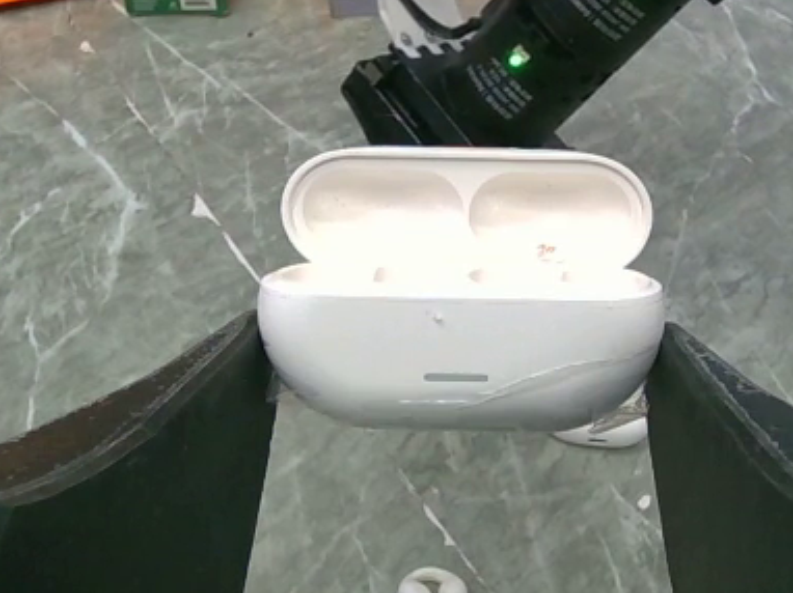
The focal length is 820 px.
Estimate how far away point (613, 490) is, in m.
0.378
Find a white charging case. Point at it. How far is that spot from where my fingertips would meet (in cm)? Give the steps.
Where the fingertips would meet: pixel (469, 336), depth ≈ 14.9 cm
White charging case: pixel (466, 295), depth ≈ 12.6 cm
Forward = object depth - fingertip depth = 12.6 - 14.9 = -2.3 cm
Right of the fingertips ≈ 0.0 cm
Down from the fingertips ≈ -0.9 cm
Distance = √(forward² + right² + down²) = √((-2.3)² + 0.0² + (-0.9)²) = 2.5 cm
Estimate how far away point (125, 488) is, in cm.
8.5
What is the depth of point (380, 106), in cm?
36.1
